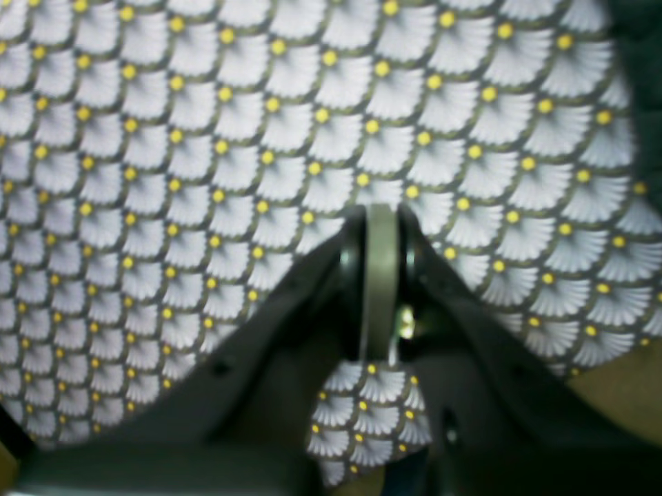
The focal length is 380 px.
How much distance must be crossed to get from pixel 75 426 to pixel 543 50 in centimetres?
39.5

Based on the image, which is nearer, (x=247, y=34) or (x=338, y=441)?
(x=247, y=34)

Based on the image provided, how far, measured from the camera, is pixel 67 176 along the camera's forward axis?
247 millimetres

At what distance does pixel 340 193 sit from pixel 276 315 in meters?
0.14

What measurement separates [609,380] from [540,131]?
1068 mm

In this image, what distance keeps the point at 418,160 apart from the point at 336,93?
0.180 ft

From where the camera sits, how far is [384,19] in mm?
182

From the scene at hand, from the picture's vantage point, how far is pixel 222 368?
6.6 cm

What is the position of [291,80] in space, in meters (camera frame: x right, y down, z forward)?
(-0.020, -0.088, 0.201)

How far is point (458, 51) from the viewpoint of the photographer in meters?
0.18

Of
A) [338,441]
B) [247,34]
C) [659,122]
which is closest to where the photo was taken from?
[659,122]

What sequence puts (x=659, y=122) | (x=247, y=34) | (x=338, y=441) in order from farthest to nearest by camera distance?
(x=338, y=441), (x=247, y=34), (x=659, y=122)

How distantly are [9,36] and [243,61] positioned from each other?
0.14 m

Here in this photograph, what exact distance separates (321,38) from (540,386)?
19.0 cm

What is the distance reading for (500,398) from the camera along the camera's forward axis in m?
0.06

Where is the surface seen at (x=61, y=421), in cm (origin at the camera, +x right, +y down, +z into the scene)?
(-20.4, 13.2, 30.5)

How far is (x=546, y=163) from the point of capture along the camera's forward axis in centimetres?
17.8

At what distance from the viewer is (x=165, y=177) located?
0.766 ft

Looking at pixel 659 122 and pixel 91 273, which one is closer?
pixel 659 122

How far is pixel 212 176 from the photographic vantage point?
22.6 centimetres

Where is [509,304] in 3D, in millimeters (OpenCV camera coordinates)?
(99, 31, 199)

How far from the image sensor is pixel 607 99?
16.4cm

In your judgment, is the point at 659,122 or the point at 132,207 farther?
the point at 132,207
